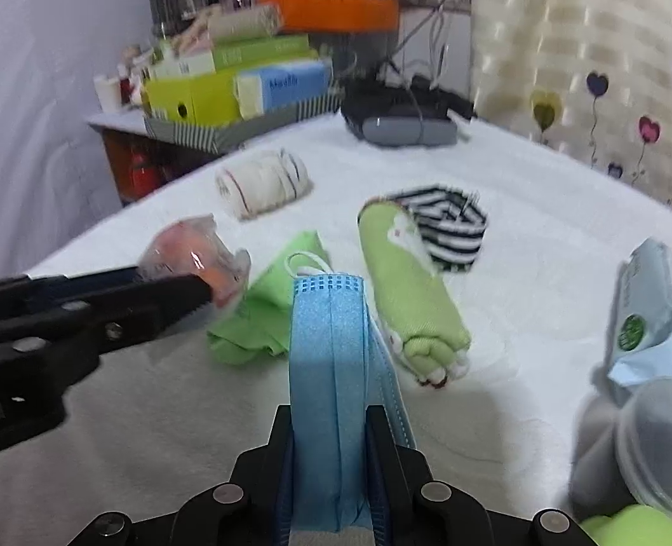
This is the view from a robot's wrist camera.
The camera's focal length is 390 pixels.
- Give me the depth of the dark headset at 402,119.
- Roughly 43.3 centimetres.
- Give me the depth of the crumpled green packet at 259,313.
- Roughly 22.0 centimetres.
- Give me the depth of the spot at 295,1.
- Roughly 64.2 centimetres.
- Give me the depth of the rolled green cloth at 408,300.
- Roughly 17.8 centimetres.
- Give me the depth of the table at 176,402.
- Roughly 18.8 centimetres.
